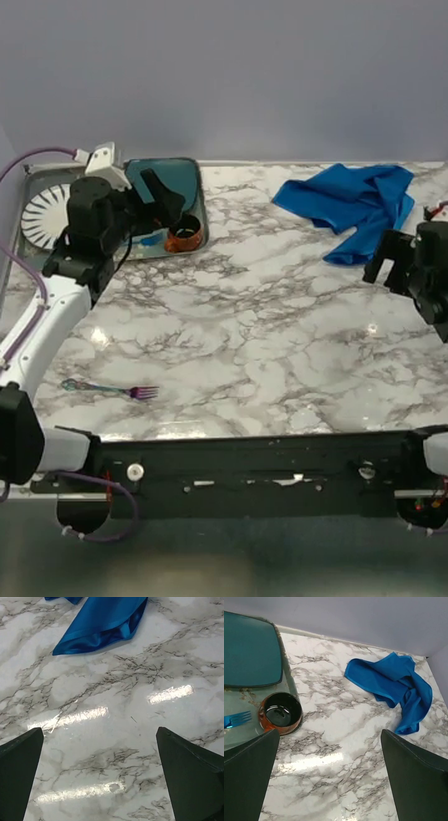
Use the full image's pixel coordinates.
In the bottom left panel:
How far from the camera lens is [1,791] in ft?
0.300

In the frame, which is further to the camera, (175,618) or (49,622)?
(49,622)

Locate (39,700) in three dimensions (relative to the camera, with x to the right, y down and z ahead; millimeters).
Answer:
(-126, -14, 346)

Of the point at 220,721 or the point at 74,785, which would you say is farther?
the point at 74,785

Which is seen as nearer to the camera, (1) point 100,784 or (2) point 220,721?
(2) point 220,721

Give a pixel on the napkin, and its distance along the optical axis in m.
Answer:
(100, 613), 0.304 m

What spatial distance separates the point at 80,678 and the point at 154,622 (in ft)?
0.488

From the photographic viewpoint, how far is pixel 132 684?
1.043ft

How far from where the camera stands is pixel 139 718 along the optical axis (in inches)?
12.35

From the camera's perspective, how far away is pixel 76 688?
0.334 metres

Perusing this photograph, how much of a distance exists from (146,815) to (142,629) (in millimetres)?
288

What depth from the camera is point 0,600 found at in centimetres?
36.9

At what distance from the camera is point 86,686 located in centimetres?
33.1

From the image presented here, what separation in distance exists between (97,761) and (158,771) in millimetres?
95

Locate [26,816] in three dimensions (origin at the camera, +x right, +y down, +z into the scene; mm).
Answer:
(-149, 186, 343)

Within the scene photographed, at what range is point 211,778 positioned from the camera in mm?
73

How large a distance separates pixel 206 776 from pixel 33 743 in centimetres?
10.3

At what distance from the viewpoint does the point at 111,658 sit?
0.325m
